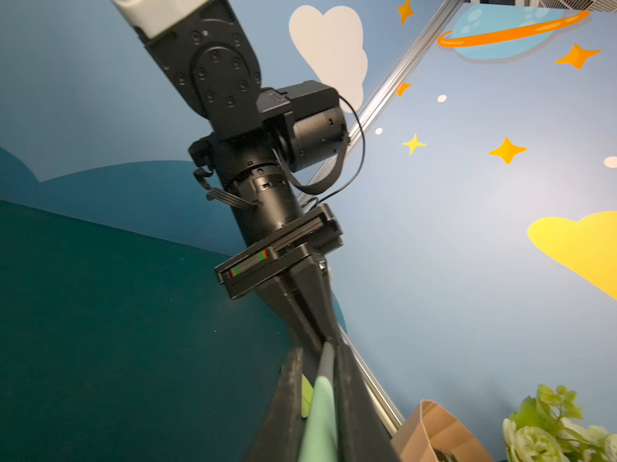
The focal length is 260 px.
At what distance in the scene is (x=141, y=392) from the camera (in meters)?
0.342

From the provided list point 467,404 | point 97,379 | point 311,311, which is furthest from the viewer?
point 467,404

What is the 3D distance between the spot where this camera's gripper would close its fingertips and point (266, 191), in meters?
0.149

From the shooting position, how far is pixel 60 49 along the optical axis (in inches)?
14.91

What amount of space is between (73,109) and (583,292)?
0.911 meters

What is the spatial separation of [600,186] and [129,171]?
0.898 metres

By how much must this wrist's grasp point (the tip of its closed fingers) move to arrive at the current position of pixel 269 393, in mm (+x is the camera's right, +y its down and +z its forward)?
(-70, 224, 380)

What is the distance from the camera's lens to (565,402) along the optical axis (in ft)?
1.073

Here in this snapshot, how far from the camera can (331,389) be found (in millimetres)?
87

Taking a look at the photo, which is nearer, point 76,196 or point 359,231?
point 76,196

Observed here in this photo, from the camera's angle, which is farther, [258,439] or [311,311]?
[311,311]

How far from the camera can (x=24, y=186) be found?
0.432 meters

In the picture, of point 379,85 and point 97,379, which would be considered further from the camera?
point 379,85

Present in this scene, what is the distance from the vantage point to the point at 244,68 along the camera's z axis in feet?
0.523

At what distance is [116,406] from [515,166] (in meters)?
0.792

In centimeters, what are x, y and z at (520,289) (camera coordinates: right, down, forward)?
(40.6, 10.3, 50.2)

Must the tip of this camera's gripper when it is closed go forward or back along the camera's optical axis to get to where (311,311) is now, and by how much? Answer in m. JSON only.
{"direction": "forward", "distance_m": 0.111}

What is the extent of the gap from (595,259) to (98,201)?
0.917 metres

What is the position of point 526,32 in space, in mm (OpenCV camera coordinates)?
(551, -468, 625)

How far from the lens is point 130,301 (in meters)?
0.428

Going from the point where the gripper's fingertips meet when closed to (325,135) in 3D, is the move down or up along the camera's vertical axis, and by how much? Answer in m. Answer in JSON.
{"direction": "up", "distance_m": 0.126}

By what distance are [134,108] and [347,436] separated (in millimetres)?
579

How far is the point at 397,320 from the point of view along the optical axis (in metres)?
0.621

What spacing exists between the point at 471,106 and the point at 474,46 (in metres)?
0.190

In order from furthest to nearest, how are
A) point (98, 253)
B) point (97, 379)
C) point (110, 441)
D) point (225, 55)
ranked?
point (98, 253) > point (97, 379) > point (110, 441) > point (225, 55)

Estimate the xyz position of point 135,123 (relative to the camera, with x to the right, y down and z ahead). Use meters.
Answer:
(-0.324, -0.189, 0.477)

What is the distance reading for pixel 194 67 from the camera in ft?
0.510
